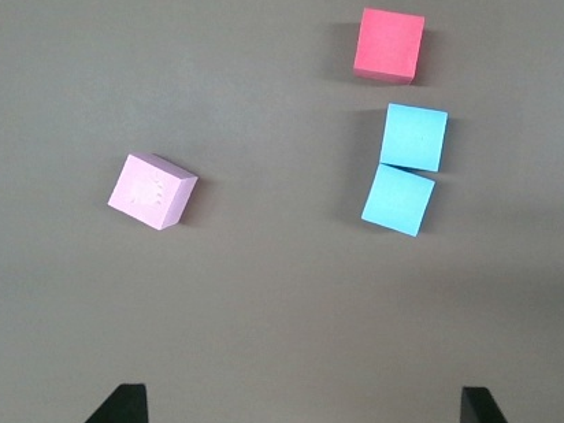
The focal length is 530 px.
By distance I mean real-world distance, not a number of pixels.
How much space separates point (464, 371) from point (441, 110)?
30.6 centimetres

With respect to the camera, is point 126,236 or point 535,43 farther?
point 126,236

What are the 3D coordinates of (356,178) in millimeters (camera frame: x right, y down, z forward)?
(86, -37, 599)

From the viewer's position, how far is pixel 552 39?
0.549m

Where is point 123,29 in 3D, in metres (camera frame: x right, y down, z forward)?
(-0.177, -0.206, 0.621)

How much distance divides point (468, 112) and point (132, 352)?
0.489m

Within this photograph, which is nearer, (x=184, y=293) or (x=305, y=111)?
(x=305, y=111)

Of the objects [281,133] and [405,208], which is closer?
[405,208]

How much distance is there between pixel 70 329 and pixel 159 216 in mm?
212

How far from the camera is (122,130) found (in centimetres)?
63.5

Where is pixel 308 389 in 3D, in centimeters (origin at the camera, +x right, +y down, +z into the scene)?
(3.3, 21.4, 63.6)

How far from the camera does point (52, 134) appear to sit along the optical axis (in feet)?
2.126

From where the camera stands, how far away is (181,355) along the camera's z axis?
2.152 ft

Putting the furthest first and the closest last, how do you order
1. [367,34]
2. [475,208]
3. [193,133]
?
[193,133]
[475,208]
[367,34]

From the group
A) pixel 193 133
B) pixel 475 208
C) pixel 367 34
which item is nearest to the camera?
pixel 367 34

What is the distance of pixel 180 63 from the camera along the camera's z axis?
2.019 feet

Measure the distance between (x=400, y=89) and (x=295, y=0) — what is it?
5.98 inches

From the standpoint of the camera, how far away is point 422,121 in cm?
52.4

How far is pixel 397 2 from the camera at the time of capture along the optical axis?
0.571 m

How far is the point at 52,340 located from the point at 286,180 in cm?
35.2

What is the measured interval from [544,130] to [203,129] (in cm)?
38.3

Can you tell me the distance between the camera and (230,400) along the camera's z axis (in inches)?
25.71

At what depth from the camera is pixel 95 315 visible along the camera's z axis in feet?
2.187
